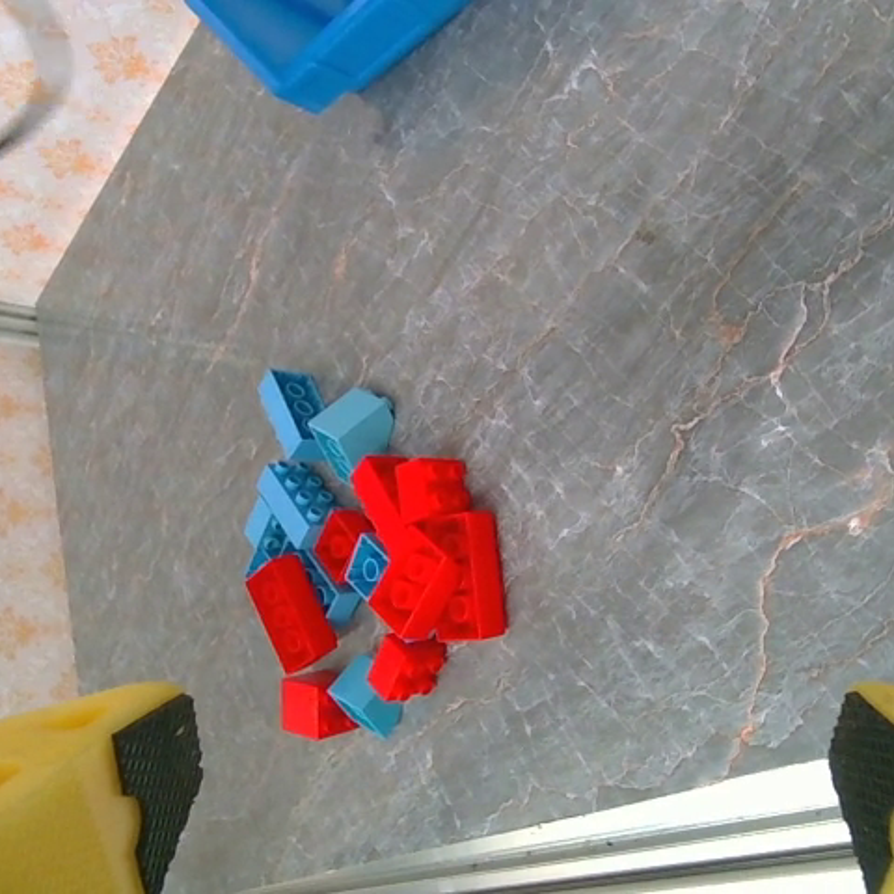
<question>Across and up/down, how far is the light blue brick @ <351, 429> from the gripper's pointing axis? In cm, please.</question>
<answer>Shift 9.3 cm left and 10.6 cm down.</answer>
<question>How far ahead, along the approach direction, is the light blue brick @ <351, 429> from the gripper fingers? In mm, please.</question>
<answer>Estimated 314 mm.</answer>
